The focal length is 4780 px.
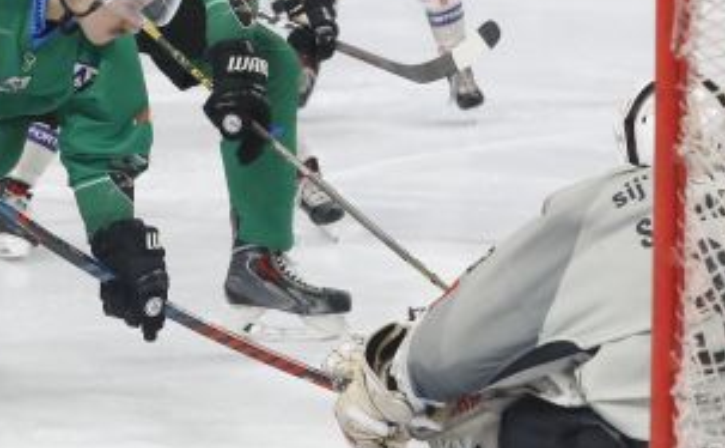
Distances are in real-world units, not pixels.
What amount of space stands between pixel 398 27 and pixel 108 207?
798cm

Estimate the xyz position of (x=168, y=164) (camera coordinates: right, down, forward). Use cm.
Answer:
(-44, -14, 1080)

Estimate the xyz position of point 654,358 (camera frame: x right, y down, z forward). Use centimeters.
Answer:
(29, 13, 469)

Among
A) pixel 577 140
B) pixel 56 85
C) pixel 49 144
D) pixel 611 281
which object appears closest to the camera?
pixel 611 281

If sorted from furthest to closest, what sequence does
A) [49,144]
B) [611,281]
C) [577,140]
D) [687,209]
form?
1. [577,140]
2. [49,144]
3. [611,281]
4. [687,209]

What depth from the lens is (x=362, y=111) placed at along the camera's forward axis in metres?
12.1

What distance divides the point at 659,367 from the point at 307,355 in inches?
125

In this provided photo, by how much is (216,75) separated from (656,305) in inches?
129

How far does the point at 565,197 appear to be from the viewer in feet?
18.4

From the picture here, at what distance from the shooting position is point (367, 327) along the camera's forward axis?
26.6 ft

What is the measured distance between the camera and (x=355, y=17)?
1499cm

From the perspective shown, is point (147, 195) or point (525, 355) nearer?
point (525, 355)

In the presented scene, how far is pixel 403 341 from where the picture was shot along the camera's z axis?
5.99m

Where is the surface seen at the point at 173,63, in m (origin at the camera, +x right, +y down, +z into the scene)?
(-0.35, -0.29, 8.74)

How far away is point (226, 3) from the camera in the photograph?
26.4 feet

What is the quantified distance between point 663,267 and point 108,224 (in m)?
2.13

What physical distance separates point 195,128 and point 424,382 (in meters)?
5.86

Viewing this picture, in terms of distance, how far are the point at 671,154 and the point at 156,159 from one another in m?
6.32

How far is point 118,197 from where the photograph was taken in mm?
6729

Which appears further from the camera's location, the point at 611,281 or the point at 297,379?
the point at 297,379

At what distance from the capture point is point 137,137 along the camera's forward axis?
687 cm

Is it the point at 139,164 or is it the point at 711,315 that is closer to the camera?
the point at 711,315

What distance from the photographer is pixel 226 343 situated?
6879 mm
